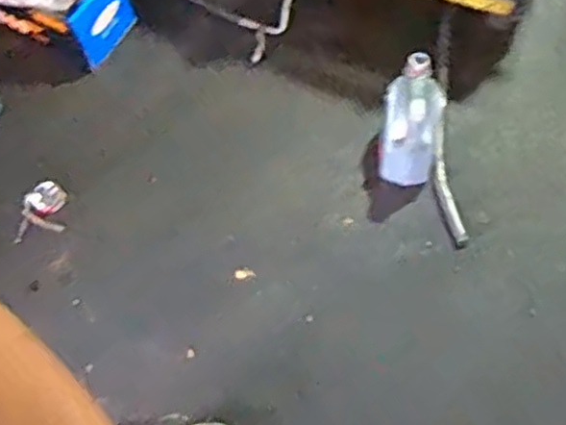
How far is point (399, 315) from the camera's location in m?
1.60

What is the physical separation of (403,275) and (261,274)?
0.32 m

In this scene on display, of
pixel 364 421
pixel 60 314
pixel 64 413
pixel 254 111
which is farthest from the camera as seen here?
pixel 254 111

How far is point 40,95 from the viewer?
190.8cm

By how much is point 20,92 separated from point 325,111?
2.598 feet

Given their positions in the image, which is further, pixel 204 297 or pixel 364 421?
pixel 204 297

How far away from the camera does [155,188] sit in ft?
5.88

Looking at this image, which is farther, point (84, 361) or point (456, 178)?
point (456, 178)

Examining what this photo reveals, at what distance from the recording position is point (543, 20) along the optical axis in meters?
2.04

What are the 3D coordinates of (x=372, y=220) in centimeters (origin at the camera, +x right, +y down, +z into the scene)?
(21.4, 2.0, 171.2)

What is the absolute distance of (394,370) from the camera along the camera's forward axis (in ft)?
5.06

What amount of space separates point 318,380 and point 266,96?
2.389 ft

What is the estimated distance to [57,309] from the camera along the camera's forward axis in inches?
64.87

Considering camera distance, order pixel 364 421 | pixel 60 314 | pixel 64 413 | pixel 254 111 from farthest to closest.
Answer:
pixel 254 111 > pixel 60 314 > pixel 364 421 > pixel 64 413

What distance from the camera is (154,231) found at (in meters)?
1.74

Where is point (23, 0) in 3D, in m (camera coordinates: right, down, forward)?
(-0.628, -0.515, 1.805)

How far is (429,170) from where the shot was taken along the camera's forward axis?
5.592ft

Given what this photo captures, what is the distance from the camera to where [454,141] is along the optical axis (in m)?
1.86

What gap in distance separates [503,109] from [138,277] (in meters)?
1.04

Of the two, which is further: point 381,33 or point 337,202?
point 381,33

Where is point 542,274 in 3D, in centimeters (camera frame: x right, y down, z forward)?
(61.6, 14.8, 167.3)

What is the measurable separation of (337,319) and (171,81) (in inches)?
30.37

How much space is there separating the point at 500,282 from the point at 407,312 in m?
0.24
